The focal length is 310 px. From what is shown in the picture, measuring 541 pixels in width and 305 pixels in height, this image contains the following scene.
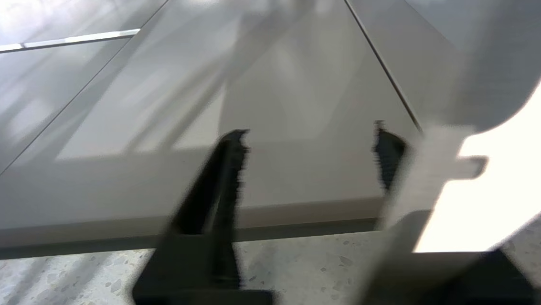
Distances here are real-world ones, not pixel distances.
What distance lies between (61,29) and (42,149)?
368 mm

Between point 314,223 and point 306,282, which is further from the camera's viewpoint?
point 314,223

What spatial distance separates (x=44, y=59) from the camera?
1.397 feet

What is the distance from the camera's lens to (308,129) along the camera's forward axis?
234mm

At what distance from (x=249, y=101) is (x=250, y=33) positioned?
0.163 metres

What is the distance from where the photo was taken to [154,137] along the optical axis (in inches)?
9.92

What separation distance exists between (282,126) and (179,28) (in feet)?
0.979

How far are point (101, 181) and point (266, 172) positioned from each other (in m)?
0.117

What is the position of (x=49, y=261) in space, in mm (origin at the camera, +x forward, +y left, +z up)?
(148, 104, -51)

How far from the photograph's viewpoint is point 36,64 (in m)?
0.414

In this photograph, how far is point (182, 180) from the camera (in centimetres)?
21.0

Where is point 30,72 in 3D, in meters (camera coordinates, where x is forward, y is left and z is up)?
(0.396, 0.304, 0.101)

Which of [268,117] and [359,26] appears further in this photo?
[359,26]

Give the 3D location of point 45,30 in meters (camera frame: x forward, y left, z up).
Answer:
(0.534, 0.385, 0.208)

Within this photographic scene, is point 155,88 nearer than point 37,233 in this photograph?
No

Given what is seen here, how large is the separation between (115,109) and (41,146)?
0.217 feet

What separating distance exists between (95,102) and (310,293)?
0.291 metres

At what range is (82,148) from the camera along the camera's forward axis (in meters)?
0.254

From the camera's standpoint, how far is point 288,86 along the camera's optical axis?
28.5 cm

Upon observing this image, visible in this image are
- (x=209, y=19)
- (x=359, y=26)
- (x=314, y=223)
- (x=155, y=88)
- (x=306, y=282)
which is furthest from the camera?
(x=209, y=19)

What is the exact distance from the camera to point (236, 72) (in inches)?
12.63

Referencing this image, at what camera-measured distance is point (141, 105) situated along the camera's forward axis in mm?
294

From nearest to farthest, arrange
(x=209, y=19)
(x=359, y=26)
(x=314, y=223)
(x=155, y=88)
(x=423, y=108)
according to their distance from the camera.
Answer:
(x=314, y=223)
(x=423, y=108)
(x=155, y=88)
(x=359, y=26)
(x=209, y=19)
